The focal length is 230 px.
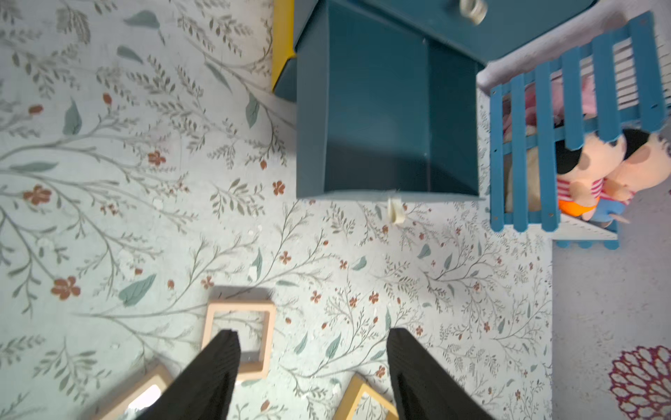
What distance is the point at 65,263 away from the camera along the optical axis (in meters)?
0.198

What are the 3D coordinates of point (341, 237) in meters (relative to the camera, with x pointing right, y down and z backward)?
(0.029, 0.037, -0.314)

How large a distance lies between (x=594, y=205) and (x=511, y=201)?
0.148m

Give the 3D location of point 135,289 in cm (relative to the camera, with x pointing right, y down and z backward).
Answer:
(-16.9, 7.0, -21.7)

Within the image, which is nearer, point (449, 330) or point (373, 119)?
point (373, 119)

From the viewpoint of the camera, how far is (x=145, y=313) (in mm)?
218

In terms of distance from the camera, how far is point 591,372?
0.540m

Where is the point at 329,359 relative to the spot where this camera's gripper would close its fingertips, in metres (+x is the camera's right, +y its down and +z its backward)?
(0.012, 0.127, -0.197)

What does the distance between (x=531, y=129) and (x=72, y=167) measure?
2.257 feet

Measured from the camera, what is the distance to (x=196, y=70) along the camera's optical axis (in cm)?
25.5

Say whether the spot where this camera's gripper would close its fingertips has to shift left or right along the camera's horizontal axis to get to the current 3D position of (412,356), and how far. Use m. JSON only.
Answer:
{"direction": "right", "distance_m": 0.029}

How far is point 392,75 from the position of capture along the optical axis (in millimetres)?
254

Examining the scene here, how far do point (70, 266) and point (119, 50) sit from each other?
0.633ft

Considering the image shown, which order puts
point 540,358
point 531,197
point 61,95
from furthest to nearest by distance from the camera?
point 540,358 → point 531,197 → point 61,95

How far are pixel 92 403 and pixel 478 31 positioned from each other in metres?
0.425

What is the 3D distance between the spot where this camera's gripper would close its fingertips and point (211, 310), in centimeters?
17.6

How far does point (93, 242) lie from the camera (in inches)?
8.15

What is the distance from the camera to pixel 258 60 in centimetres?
28.6

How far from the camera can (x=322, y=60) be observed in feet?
0.564

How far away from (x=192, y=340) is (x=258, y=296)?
72 millimetres

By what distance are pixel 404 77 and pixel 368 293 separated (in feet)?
0.843

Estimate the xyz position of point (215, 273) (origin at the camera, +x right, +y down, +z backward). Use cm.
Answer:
(-10.9, 6.4, -24.6)

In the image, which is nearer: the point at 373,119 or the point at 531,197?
the point at 373,119

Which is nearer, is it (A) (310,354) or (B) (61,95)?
(B) (61,95)

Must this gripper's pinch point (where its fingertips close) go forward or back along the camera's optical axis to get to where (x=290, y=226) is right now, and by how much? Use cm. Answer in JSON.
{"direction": "forward", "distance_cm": 19.0}

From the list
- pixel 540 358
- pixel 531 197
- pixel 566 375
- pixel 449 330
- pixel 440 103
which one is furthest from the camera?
pixel 566 375

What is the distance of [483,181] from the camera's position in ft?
1.564
